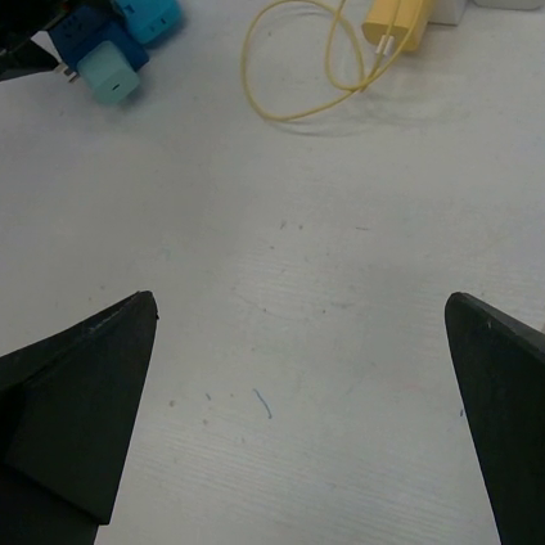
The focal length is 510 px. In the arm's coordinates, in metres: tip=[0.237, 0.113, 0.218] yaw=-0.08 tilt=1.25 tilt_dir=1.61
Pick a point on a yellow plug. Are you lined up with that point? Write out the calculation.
Yellow plug: at (404, 12)
Where the gripper would land if lowered vertically: (409, 373)
Gap right in the picture: about 0.024 m
Gap up in the picture: about 0.244 m
Picture right, in the arm's axes = (cos(yaw), sin(yaw)) = (cos(-0.08), sin(-0.08)) = (0.997, -0.080)
Picture up, in the arm's axes = (-sin(yaw), cos(yaw)) = (0.080, 0.997)
Move = gap right * picture right + gap up * picture up = 0.024 * (0.997, -0.080) + 0.244 * (0.080, 0.997) = (0.043, 0.241) m
Target = tip + move = (0.237, 0.113) + (0.043, 0.241) = (0.280, 0.354) m
Distance to move = sqrt(0.043^2 + 0.241^2) = 0.245 m
Lined up (within 0.02 m)? 0.245 >= 0.02, so no
